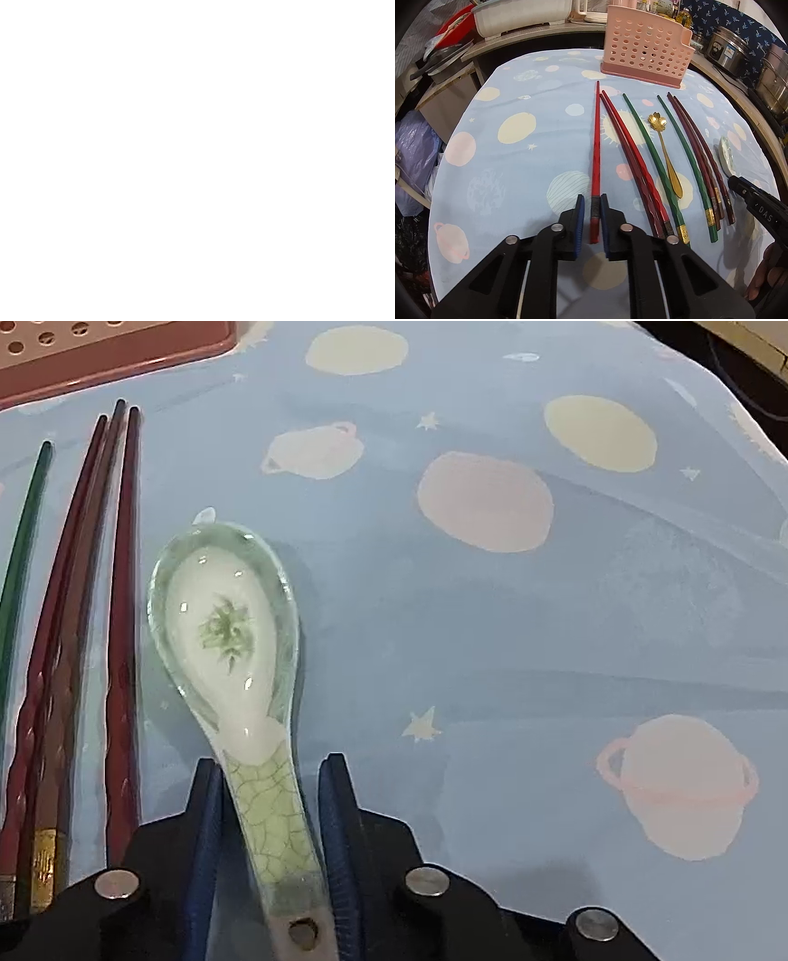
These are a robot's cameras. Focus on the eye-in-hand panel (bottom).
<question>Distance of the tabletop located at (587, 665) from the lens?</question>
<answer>6 inches</answer>
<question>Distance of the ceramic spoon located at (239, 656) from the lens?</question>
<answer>5 inches</answer>
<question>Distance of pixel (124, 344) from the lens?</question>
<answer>9 inches</answer>
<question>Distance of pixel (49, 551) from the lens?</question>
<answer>7 inches</answer>
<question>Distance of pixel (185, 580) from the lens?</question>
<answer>6 inches</answer>
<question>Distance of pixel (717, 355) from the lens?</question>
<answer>12 inches</answer>
